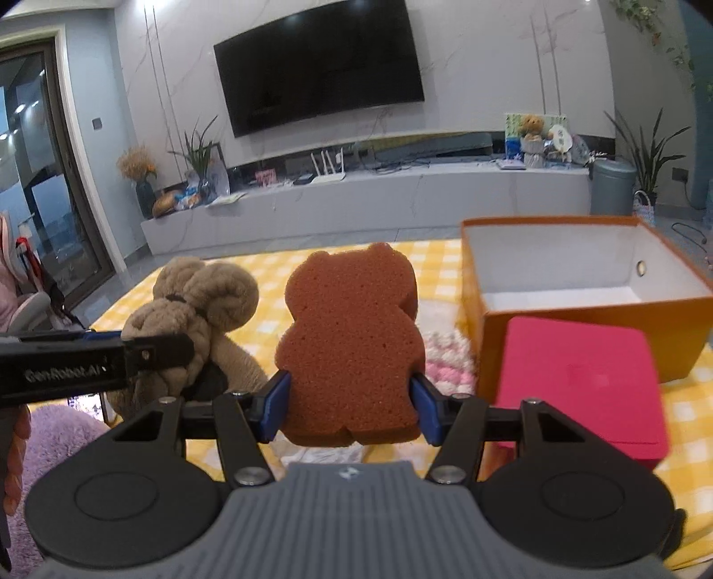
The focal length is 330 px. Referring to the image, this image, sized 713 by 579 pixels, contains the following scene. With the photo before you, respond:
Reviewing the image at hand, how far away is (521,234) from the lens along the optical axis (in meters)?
0.410

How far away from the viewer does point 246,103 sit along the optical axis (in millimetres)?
1765

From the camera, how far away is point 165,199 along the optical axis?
2182mm

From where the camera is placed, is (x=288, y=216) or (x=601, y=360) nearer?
(x=601, y=360)

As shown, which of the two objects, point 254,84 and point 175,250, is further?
point 175,250

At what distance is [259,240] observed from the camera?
2.121m

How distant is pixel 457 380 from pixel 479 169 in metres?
1.593

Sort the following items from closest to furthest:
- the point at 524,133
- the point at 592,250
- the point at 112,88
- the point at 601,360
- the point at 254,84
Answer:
1. the point at 601,360
2. the point at 592,250
3. the point at 524,133
4. the point at 254,84
5. the point at 112,88

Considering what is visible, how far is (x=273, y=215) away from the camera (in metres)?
1.995

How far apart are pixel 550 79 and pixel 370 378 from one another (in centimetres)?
206.9

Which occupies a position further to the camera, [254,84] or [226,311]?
[254,84]

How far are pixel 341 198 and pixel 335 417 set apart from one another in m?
1.818

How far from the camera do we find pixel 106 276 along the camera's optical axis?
2.302 meters

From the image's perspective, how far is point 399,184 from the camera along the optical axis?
5.581ft

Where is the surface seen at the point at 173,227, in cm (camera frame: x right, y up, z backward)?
(-136.0, 55.6, -224.3)

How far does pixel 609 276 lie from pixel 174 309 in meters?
0.552

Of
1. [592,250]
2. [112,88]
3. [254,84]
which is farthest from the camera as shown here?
[112,88]

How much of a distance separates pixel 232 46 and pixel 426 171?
1.468 metres

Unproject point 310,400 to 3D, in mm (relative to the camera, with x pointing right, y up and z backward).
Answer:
(-16, -38, -124)

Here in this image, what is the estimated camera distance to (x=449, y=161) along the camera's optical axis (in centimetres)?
177.8

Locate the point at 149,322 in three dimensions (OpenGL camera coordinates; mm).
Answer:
(-120, -13, -171)

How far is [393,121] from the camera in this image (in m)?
1.740

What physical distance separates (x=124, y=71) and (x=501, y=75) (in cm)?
290.4
